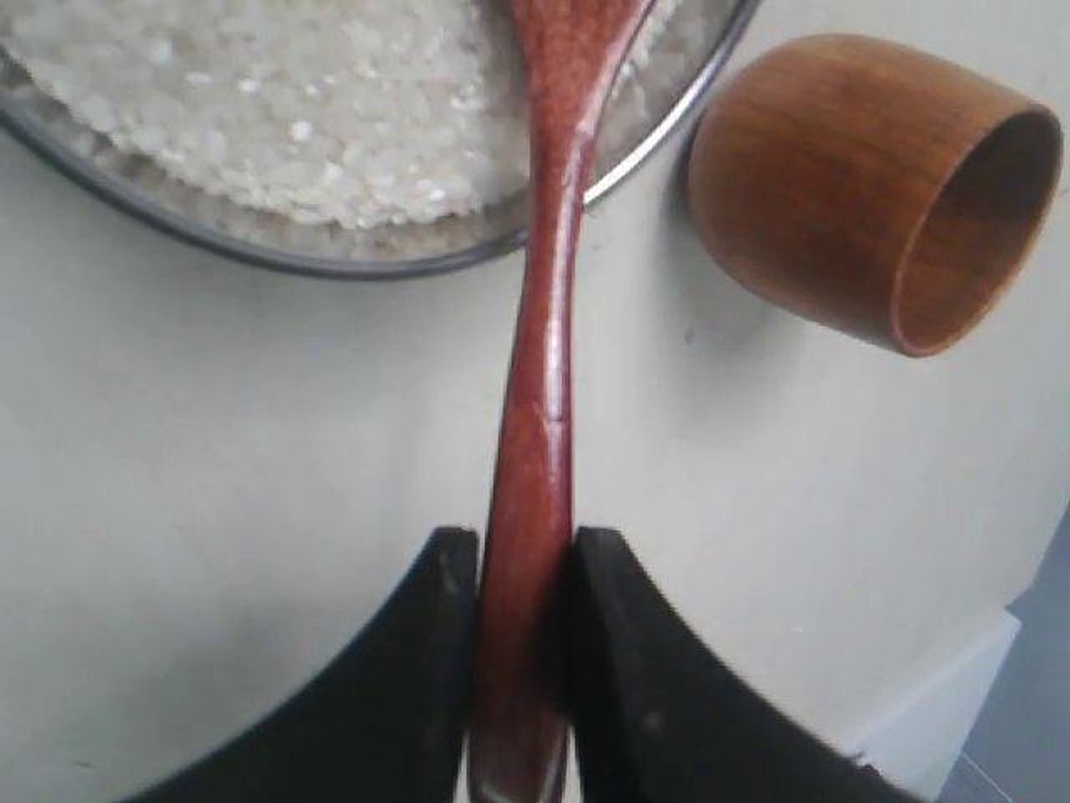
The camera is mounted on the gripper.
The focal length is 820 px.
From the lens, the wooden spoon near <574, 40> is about 12 cm away.
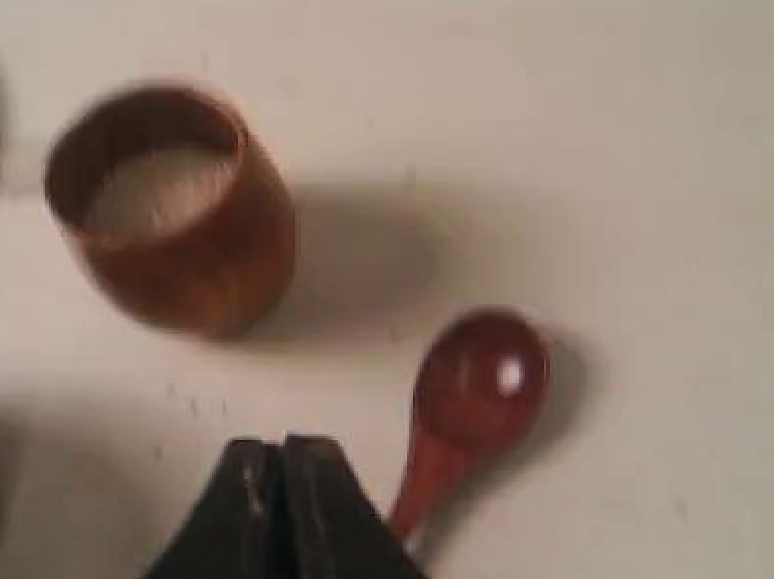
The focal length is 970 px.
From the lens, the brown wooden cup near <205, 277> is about 29 cm away.
